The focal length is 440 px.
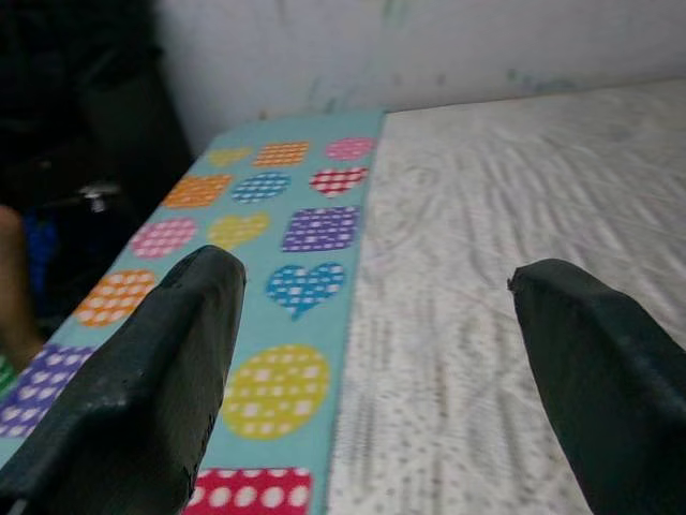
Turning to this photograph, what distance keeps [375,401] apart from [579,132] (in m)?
0.791

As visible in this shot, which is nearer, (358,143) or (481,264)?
(481,264)

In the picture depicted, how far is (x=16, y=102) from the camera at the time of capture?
3.136 ft

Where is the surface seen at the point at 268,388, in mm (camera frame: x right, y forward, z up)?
(-93, 537, -167)

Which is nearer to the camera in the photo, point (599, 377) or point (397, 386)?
point (599, 377)

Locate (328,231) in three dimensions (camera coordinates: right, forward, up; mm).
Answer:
(-28, 800, 41)

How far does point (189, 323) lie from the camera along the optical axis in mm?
68

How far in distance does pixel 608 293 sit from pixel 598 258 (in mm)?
631

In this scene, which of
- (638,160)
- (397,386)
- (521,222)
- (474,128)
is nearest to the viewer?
(397,386)

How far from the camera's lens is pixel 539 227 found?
70.2cm

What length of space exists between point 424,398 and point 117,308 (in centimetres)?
52.3

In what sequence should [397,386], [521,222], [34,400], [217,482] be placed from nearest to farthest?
1. [217,482]
2. [397,386]
3. [34,400]
4. [521,222]

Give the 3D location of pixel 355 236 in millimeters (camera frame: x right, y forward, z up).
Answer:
(20, 771, 30)

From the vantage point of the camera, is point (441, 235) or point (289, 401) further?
point (441, 235)

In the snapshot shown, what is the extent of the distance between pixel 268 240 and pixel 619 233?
57.4 cm

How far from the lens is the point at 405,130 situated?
3.668ft

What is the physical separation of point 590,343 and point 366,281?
1.961 feet

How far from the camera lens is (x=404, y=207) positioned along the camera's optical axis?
0.823 metres

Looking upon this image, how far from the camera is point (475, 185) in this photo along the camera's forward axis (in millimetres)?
844

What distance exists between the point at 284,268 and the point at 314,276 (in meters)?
0.060

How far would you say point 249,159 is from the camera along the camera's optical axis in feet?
3.607

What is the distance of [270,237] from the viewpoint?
2.658 ft

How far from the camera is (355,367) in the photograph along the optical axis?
541 millimetres
